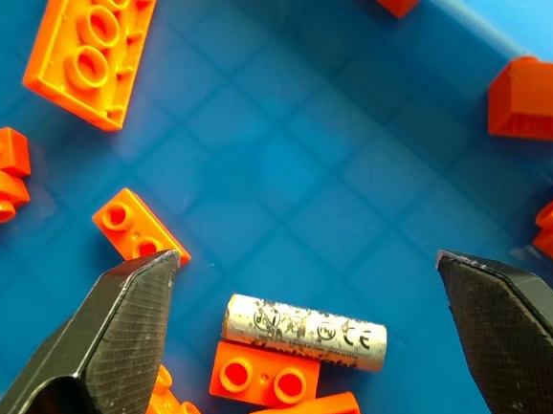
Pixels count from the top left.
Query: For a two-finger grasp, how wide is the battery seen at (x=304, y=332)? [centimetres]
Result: 1.4
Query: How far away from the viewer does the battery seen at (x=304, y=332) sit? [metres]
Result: 0.114
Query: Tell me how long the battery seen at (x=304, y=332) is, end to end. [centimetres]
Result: 4.9
